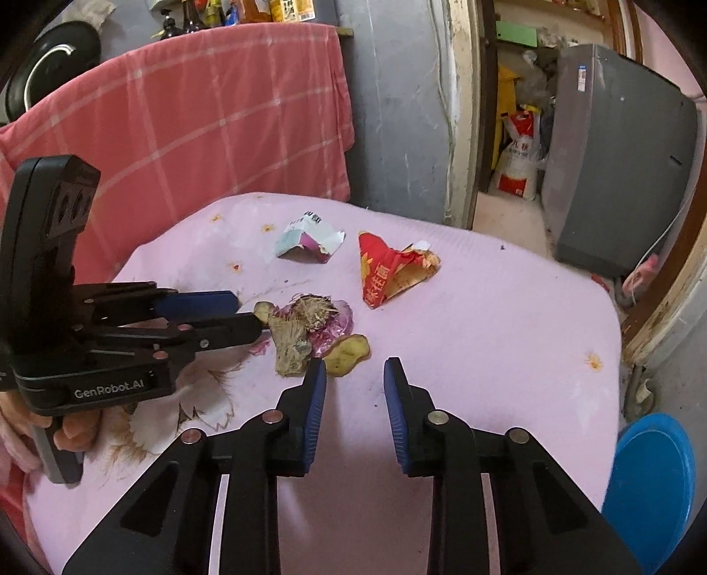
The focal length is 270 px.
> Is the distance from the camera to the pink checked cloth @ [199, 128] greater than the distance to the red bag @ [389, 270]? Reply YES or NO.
YES
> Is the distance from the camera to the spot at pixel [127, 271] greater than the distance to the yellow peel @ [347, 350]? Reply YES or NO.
YES
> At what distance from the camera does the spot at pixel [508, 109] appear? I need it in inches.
Close to 37.0 in.
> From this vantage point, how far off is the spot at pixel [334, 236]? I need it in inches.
Estimated at 8.4 in.
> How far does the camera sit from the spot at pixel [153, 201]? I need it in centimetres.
25.4 cm from the camera.
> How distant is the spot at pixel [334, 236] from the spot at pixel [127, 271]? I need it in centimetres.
roughly 22.8 cm
